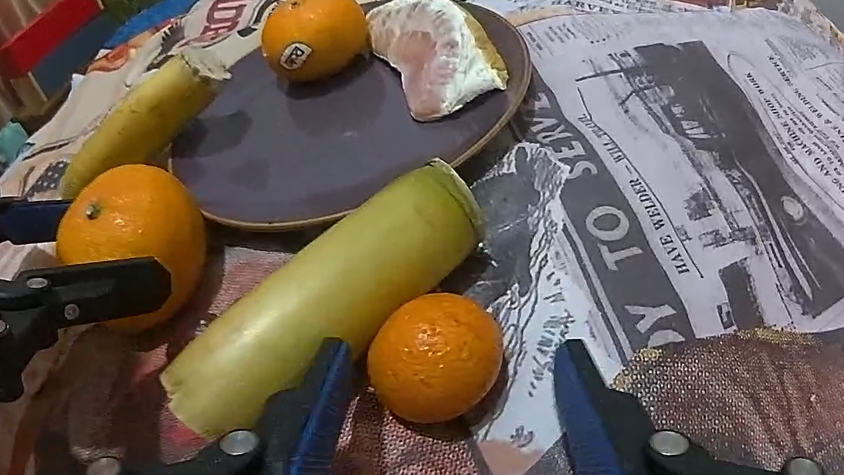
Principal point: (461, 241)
[request] Relative to the camera, what is the 3D location of the peeled pomelo wedge? Give three values in mm along the axes x forward, y left, z up.
[reply] (223, 4, 88)
